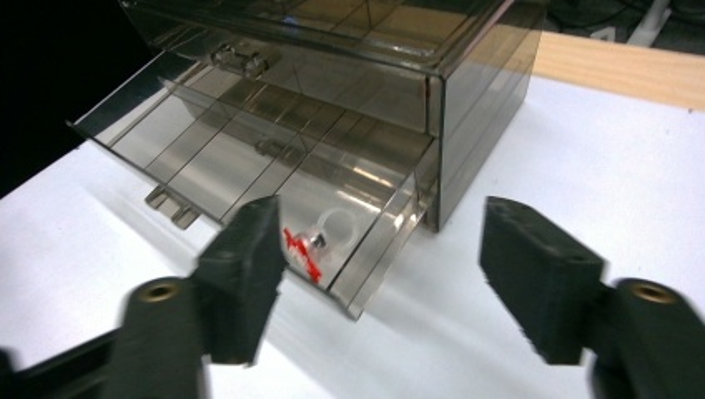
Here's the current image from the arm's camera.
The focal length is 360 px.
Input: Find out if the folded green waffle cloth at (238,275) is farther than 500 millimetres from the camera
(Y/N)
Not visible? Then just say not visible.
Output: not visible
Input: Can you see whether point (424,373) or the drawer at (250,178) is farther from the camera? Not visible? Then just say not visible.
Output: The drawer at (250,178).
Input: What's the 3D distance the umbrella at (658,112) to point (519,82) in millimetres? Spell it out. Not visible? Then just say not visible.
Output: not visible
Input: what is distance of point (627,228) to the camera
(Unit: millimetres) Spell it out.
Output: One hundred eighty-seven millimetres.
